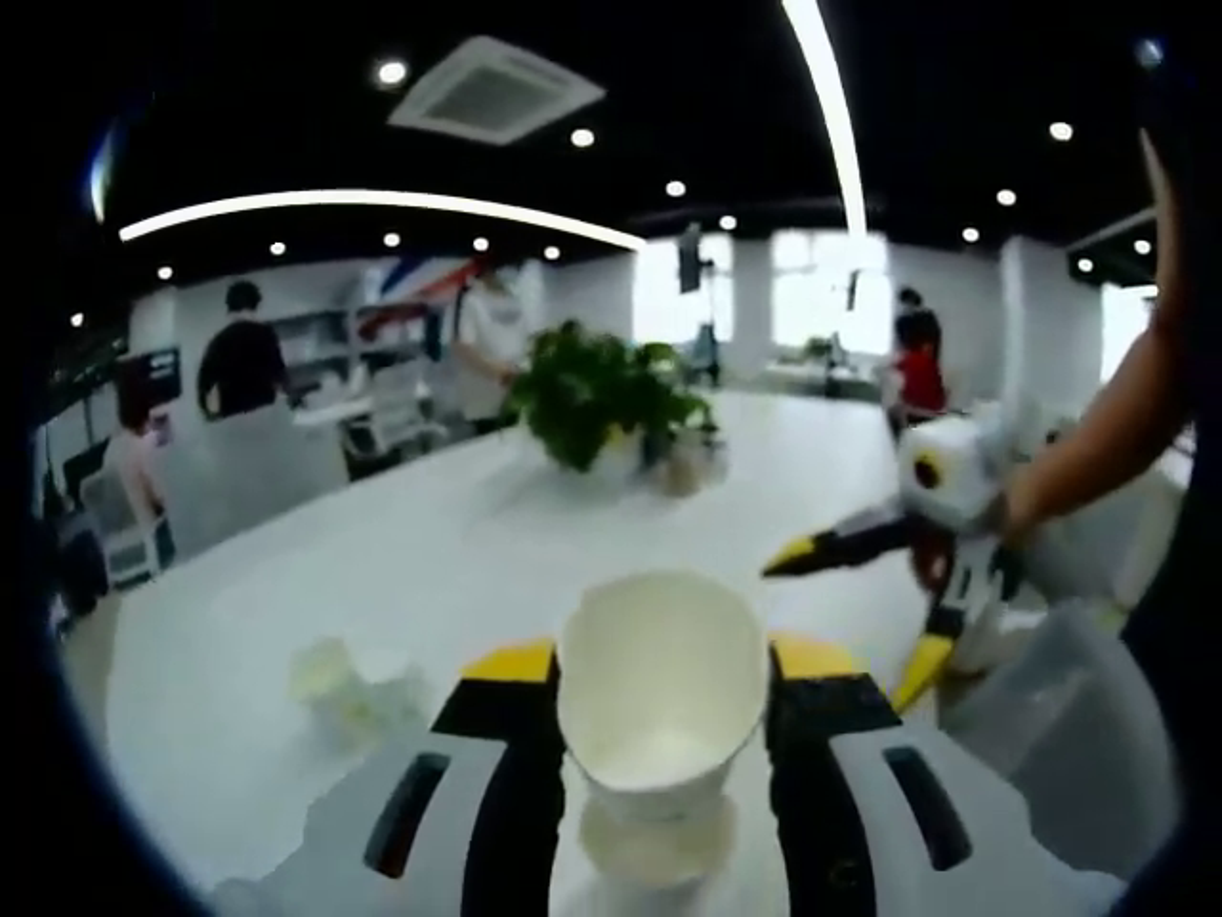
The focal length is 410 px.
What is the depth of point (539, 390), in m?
0.669
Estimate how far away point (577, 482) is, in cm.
83.0
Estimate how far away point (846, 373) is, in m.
2.784
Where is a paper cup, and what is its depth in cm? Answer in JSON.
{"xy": [663, 650], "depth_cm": 11.4}
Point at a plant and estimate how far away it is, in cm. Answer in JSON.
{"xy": [587, 390], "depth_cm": 63.3}
